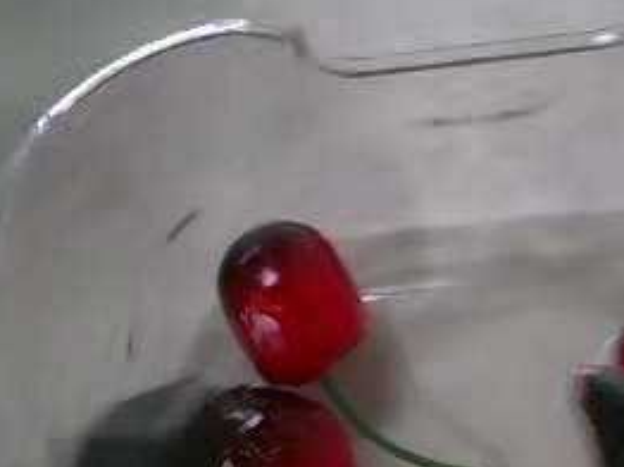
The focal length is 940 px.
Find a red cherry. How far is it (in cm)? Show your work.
Position in the image: (289, 299)
Opposite edges: (251, 232), (327, 367)
Apparent size = sqrt((327 - 251)^2 + (367 - 232)^2) = 155 px
Physical size ≈ 3.0 cm
Depth = focal length * physical size / apparent size = 940 * 3.0 / 155 = 18.2 cm
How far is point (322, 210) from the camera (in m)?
0.206
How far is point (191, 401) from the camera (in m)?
0.097
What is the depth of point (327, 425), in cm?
17.9
